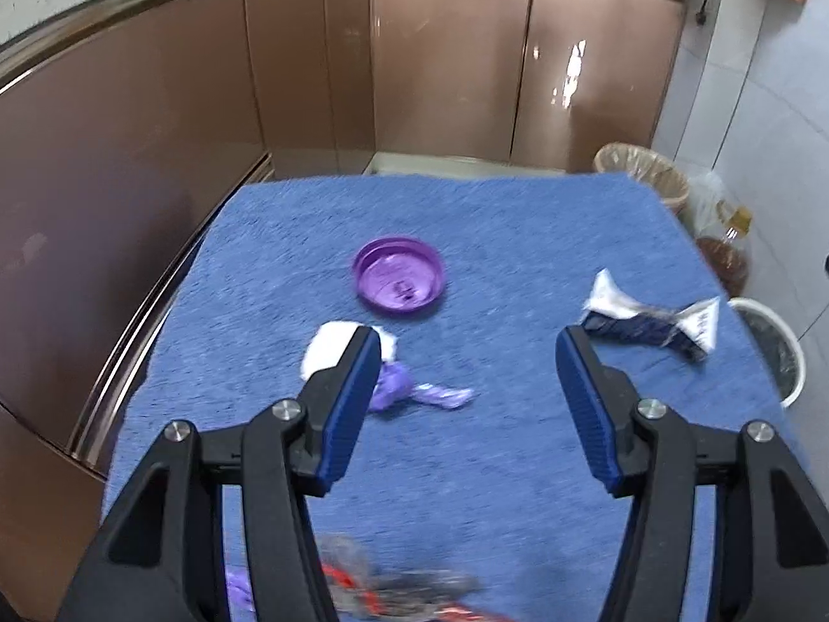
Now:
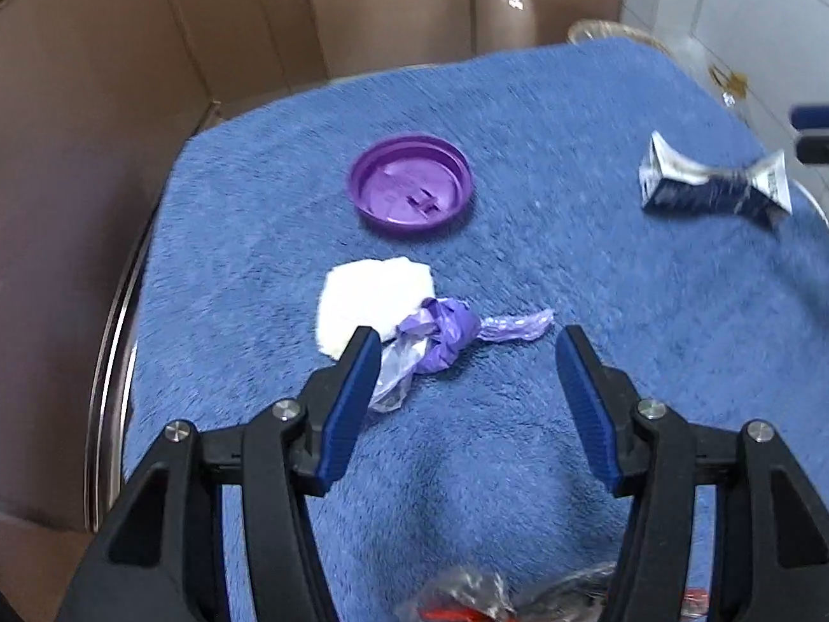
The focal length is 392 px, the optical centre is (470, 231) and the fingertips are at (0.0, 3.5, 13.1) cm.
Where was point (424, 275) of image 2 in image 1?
[390, 343]
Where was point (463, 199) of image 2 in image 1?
[435, 295]
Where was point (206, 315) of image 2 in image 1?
[225, 328]
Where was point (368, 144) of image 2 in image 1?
[376, 236]
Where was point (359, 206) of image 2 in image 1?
[358, 283]
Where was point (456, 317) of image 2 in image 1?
[398, 376]
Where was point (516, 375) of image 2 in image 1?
[434, 429]
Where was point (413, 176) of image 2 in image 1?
[403, 268]
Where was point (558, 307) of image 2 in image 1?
[479, 391]
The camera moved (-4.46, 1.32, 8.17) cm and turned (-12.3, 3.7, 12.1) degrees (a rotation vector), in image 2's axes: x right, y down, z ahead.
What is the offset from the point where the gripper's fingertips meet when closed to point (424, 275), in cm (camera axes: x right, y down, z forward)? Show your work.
Same point in image 1: (390, 343)
Lens distortion: too large to triangulate
Depth by eye ≈ 23.1 cm
Right of the camera = (x - centre x) · depth / focal length = (424 - 470) · 23.1 / 392 = -2.7 cm
Down from the camera = (y - centre y) · depth / focal length = (275 - 231) · 23.1 / 392 = 2.6 cm
Offset = (right, down, depth) - fingertips = (-2.7, 2.6, 23.1) - (0.0, 3.5, 13.1) = (-2.7, -0.9, 10.0) cm
Between the fingers? no
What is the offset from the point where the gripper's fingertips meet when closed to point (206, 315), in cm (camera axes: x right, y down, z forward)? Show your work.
Same point in image 1: (225, 328)
Lens distortion: too large to triangulate
Depth by eye ≈ 22.3 cm
Right of the camera ≈ -18.3 cm
Down from the camera ≈ 5.8 cm
Offset = (right, down, depth) - fingertips = (-18.3, 5.8, 22.3) - (0.0, 3.5, 13.1) = (-18.3, 2.3, 9.2) cm
Between the fingers? no
